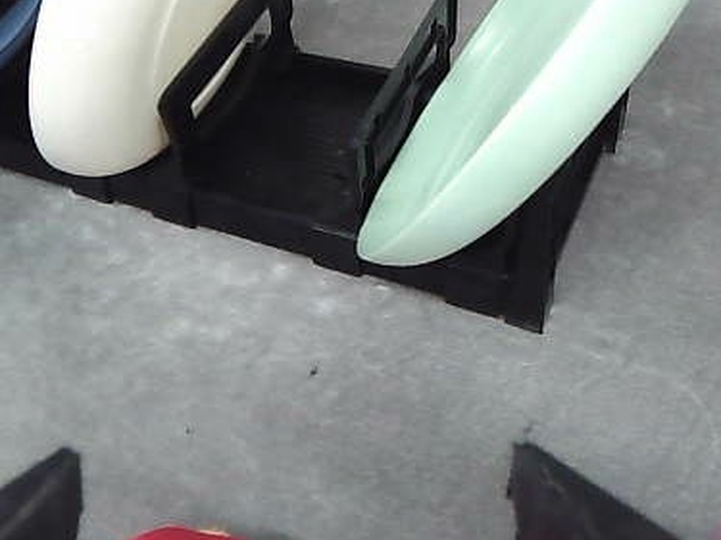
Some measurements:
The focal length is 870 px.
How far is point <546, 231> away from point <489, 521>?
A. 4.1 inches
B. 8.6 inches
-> A
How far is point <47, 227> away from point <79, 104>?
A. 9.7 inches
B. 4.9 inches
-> B
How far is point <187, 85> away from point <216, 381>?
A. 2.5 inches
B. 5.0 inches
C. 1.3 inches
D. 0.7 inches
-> B
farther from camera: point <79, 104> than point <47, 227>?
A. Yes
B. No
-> B
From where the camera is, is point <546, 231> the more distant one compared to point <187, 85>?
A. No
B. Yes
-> A
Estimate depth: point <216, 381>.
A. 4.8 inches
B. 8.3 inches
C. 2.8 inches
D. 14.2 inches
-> D
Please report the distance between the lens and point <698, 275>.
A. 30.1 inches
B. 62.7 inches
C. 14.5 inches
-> C
